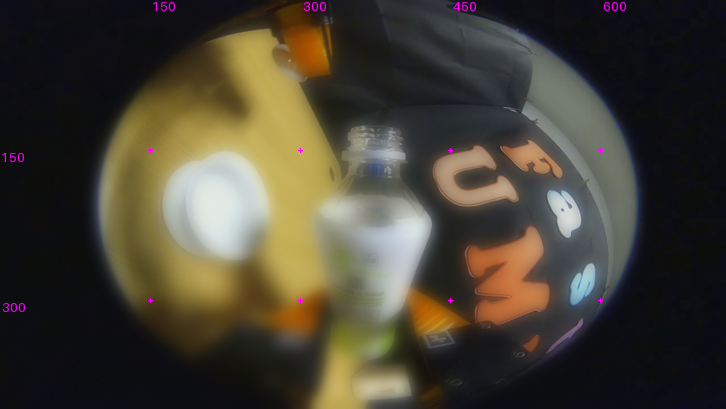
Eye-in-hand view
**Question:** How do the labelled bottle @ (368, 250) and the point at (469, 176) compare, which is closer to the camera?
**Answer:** The labelled bottle @ (368, 250)

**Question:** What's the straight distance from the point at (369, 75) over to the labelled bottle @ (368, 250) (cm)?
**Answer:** 98.2 cm

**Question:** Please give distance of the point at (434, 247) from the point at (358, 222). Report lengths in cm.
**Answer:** 51.8 cm

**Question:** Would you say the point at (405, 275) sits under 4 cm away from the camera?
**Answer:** No

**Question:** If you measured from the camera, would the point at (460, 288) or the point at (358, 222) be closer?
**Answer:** The point at (358, 222)

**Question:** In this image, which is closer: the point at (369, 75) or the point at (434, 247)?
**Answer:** The point at (434, 247)

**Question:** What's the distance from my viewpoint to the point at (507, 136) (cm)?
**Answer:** 69.1 cm

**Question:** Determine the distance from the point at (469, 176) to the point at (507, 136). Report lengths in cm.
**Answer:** 50.8 cm

